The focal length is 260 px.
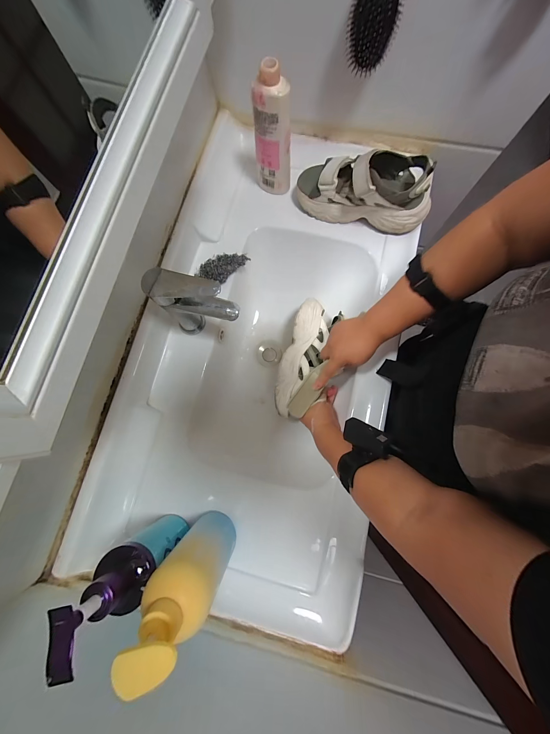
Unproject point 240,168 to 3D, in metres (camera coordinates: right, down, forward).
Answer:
(-0.075, -0.428, 0.564)

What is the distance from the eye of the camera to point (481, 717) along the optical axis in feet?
1.13

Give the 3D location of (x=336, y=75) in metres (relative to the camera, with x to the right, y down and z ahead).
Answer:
(0.107, -0.508, 0.456)

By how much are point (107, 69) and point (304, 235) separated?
1.770 feet

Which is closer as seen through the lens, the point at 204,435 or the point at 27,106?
the point at 204,435

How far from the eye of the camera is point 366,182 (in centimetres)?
44.7

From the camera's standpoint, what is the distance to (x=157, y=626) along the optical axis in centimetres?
24.6

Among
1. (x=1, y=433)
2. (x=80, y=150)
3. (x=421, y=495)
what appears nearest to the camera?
(x=1, y=433)

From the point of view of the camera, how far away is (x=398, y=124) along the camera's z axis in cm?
50.8

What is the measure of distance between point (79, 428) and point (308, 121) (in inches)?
28.71

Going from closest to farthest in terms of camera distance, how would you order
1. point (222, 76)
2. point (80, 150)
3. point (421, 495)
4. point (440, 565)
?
1. point (440, 565)
2. point (421, 495)
3. point (222, 76)
4. point (80, 150)

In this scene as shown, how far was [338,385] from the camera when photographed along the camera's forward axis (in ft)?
1.77

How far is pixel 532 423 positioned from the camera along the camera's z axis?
0.589 ft

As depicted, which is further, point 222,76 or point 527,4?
point 222,76

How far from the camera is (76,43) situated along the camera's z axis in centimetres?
50.9

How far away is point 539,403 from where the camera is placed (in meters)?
0.18

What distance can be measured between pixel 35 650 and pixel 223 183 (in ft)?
2.52

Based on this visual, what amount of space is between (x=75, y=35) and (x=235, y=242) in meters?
0.47

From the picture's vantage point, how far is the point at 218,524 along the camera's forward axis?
1.342 feet

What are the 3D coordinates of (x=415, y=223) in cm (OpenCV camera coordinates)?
(27.1, -27.7, 50.4)

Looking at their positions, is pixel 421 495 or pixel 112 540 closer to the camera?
pixel 421 495

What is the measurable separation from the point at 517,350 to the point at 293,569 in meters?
0.45

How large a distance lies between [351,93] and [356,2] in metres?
0.14
